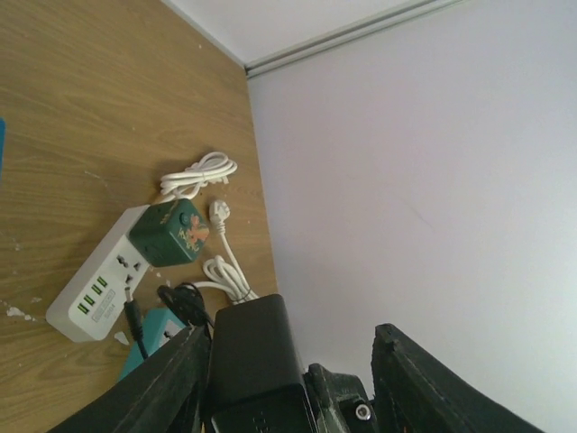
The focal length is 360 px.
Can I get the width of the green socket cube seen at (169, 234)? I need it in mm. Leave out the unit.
76
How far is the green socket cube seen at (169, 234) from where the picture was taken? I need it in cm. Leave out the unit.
36.1
